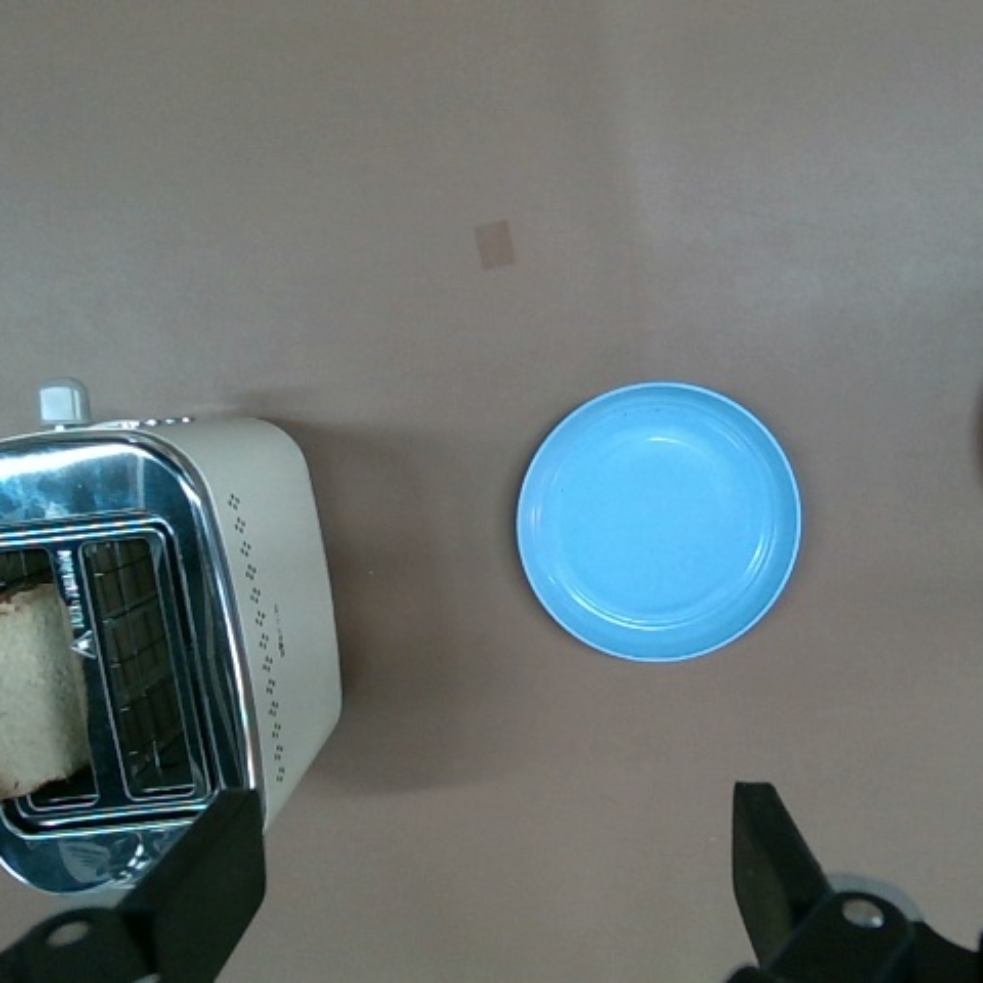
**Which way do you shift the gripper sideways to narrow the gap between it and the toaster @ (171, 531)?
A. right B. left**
B.

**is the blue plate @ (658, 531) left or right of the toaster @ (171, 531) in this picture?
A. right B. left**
A.

